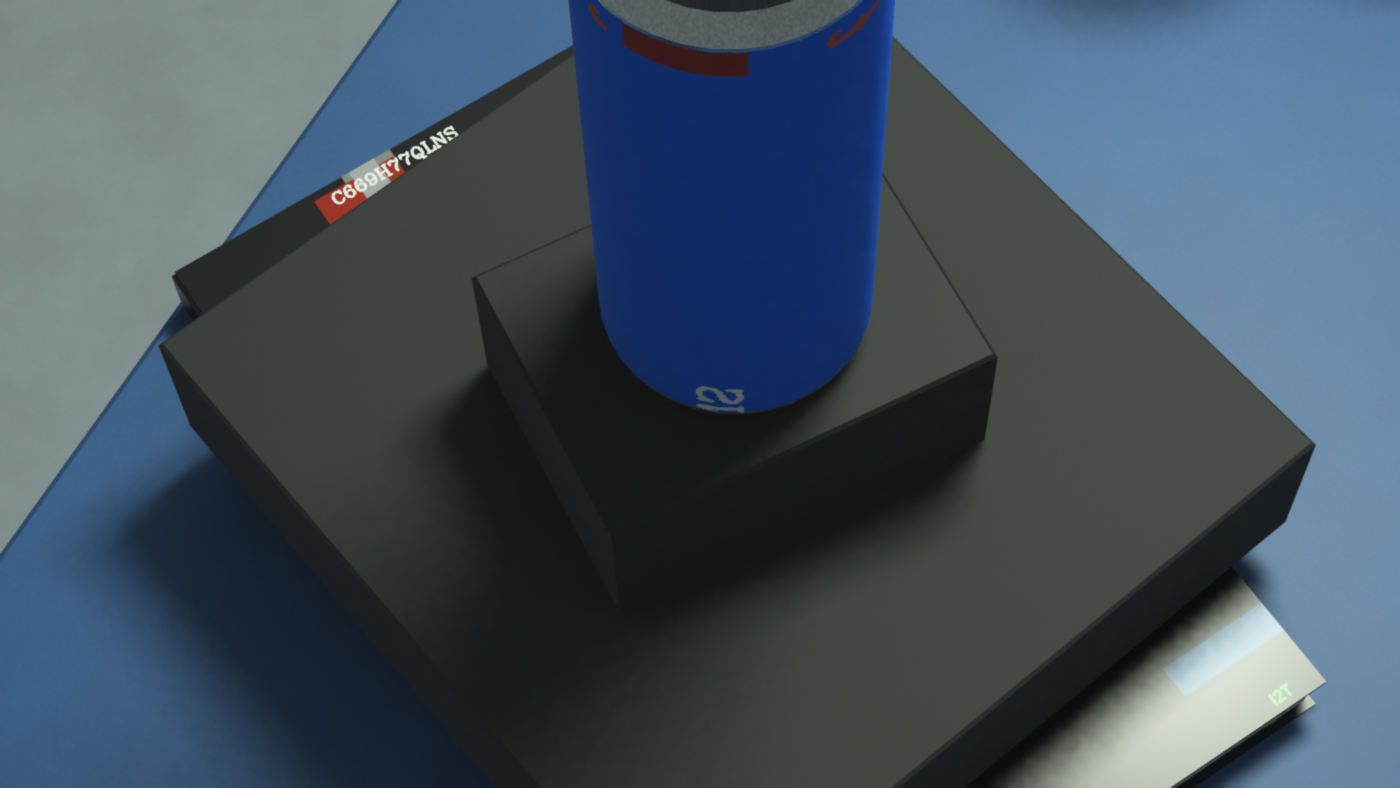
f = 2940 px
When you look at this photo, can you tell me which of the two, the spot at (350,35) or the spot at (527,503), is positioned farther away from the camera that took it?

the spot at (350,35)

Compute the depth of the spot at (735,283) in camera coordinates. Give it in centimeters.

approximately 51.2cm

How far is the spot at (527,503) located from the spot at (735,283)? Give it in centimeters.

approximately 10.4cm

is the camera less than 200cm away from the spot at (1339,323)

yes

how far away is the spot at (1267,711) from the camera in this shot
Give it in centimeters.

approximately 61.8cm

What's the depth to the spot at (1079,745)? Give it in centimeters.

approximately 61.6cm

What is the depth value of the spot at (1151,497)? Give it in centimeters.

approximately 59.6cm

